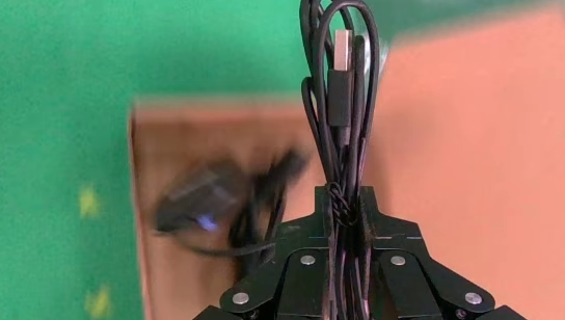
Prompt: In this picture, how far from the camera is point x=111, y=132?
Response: It's 34 cm away.

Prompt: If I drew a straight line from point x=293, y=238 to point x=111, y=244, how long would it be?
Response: It's about 23 cm.

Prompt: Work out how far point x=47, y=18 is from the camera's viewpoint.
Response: 35 cm or so.

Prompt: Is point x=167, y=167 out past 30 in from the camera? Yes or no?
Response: no

